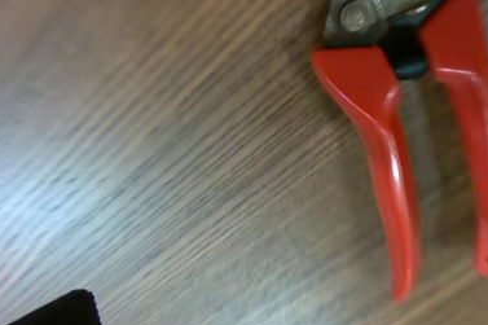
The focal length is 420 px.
### Compared with the spot now at the image centre, does the red handle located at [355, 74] slip out of the picture later or earlier when the camera turns left?
earlier

### Looking at a transparency of this image from its reverse side, is the red handle to the right or left?
left

